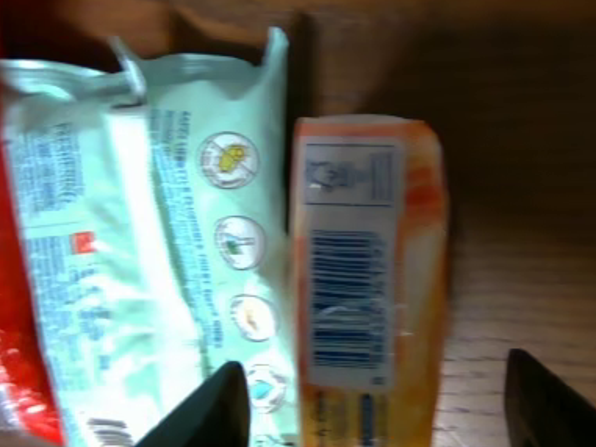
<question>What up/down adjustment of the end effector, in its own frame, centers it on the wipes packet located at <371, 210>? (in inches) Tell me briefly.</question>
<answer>Shift 1.4 inches up.</answer>
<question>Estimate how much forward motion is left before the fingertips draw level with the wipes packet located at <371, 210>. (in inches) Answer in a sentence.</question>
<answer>Depth-wise, along the approach, the wipes packet located at <371, 210> lies in front of the fingers by 0.3 inches.</answer>
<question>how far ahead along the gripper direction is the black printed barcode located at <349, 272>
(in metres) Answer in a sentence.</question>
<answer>The gripper's remaining advance to be level with the black printed barcode located at <349, 272> is 0.006 metres.</answer>
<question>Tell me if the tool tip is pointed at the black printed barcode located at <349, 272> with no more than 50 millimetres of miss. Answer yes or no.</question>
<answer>Yes</answer>
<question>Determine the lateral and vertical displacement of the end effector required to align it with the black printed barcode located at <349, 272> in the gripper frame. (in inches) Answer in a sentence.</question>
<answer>It's 0.1 inches to the left and 1.0 inches up in the gripper's frame.</answer>
